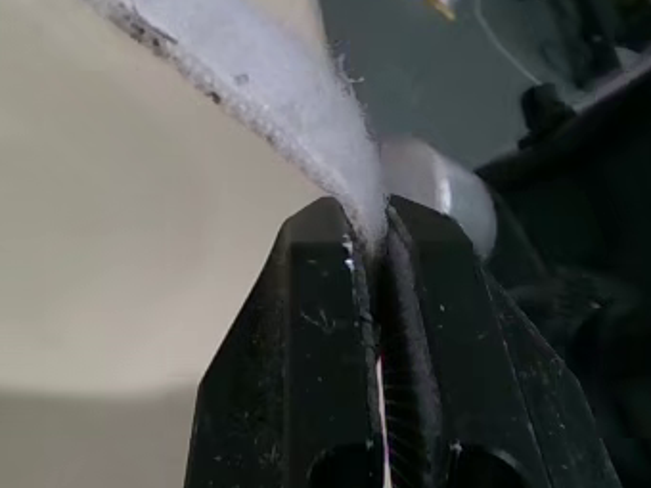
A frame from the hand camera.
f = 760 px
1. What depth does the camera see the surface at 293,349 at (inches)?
About 2.7 inches.
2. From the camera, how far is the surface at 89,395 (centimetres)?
It's about 13.2 centimetres away.
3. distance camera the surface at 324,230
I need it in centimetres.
8.2 centimetres.
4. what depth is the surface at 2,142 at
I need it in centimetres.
The surface at 2,142 sits about 14.2 centimetres away.
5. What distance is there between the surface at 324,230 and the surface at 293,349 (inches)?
About 0.7 inches, straight-line.
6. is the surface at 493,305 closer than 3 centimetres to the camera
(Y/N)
N
